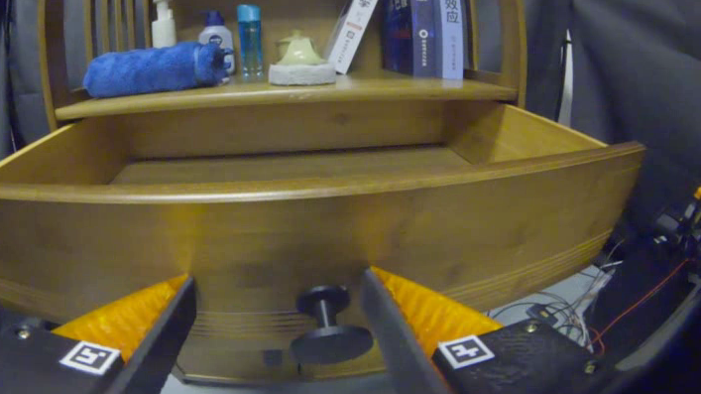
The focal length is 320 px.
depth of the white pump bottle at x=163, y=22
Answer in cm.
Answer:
About 41.2 centimeters.
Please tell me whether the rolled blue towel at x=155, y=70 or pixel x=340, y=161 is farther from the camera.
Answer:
Pixel x=340, y=161 is deeper.
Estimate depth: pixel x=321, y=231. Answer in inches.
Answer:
Approximately 5.5 inches.
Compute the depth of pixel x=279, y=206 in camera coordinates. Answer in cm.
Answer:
Roughly 12.9 centimeters from the viewpoint.
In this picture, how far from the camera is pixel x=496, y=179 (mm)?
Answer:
The depth is 150 millimeters.
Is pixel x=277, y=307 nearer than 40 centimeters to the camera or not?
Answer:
yes
